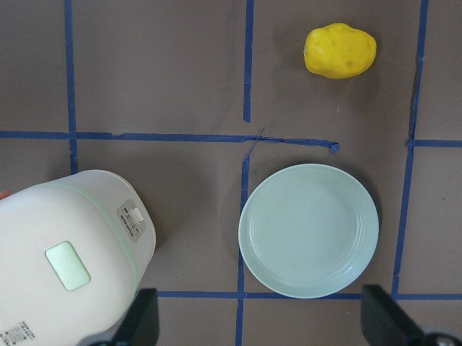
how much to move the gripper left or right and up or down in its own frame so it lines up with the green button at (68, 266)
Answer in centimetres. left 16.4, down 4.1
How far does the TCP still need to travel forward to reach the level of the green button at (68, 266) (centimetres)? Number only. 14.5
